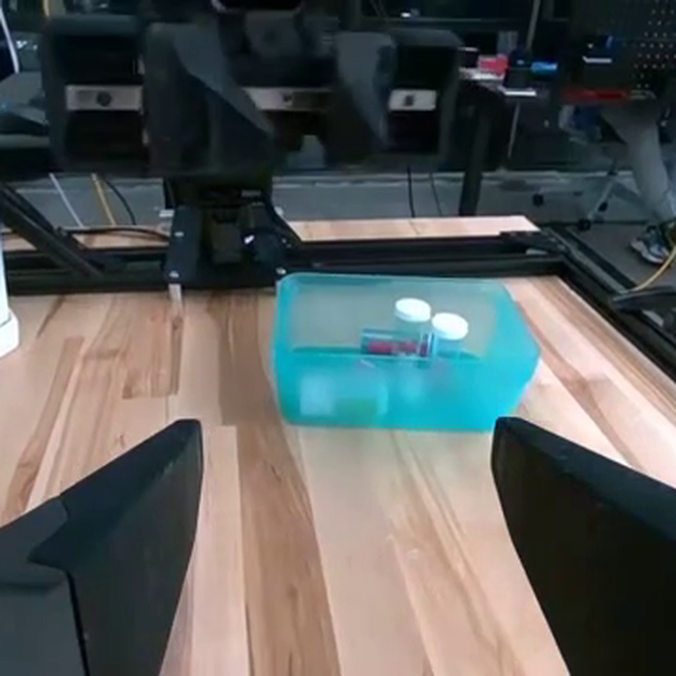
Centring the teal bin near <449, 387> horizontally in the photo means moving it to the left.
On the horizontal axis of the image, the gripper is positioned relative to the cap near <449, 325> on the left.
